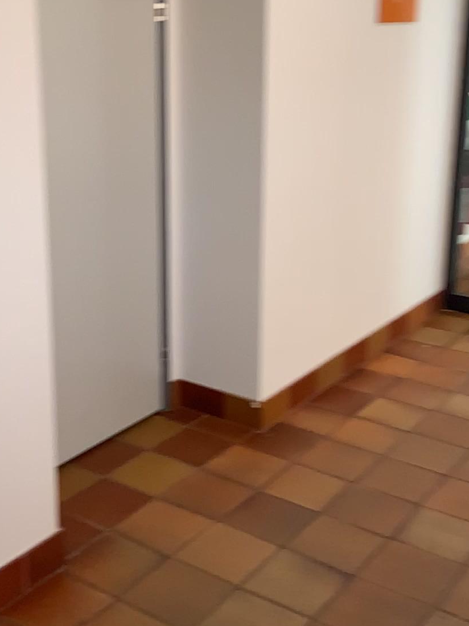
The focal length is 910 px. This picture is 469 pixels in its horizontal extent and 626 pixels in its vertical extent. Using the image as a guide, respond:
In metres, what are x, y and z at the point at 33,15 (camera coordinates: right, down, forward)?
(-0.63, -0.93, 2.76)

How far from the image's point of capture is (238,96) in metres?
3.33

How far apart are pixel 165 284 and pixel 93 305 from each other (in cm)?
46

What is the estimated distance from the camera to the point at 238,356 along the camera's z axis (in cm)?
367

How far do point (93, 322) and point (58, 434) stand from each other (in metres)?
0.42

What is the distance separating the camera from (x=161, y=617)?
8.41ft

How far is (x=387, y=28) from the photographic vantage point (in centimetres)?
397

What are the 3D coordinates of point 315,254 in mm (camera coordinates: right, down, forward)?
(340, -247, 3815)

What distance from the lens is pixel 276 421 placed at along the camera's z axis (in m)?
3.74

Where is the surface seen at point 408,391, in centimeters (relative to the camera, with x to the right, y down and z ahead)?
(77, 34, 405)

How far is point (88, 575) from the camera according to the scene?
273cm

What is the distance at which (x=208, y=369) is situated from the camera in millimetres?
3756

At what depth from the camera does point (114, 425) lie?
3.58 m

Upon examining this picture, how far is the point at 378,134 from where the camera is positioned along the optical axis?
4.10 metres
